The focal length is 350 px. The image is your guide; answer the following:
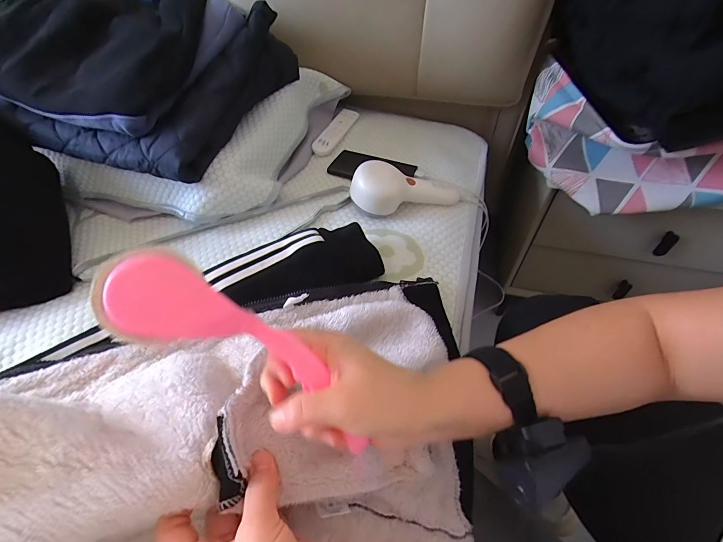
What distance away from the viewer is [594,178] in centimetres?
58.1

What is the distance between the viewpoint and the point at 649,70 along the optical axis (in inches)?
16.13

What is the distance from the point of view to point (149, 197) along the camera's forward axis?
0.540 metres

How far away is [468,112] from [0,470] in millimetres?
781

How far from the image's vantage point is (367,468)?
0.878 feet

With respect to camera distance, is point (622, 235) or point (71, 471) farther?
point (622, 235)

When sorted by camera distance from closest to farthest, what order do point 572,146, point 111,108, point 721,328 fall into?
point 721,328
point 111,108
point 572,146

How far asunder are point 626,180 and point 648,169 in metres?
0.032

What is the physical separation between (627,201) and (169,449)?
2.281 ft

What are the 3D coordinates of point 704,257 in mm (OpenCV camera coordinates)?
(648, -25, 661)

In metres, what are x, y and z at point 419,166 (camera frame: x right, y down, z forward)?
(0.103, -0.183, 0.615)

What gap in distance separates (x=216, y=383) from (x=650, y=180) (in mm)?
691

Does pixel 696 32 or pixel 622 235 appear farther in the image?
pixel 622 235

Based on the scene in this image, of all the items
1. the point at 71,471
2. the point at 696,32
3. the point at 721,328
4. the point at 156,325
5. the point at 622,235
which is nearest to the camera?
the point at 156,325

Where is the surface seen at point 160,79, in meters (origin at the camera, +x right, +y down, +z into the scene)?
(-0.265, -0.253, 0.463)

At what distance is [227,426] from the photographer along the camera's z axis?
0.239 metres

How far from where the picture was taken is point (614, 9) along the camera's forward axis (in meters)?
0.416

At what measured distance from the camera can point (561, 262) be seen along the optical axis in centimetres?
76.7

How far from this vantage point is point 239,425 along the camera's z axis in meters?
0.246

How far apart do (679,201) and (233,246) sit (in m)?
0.686

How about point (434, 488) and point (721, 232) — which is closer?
point (434, 488)

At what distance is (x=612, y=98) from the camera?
48.3 cm
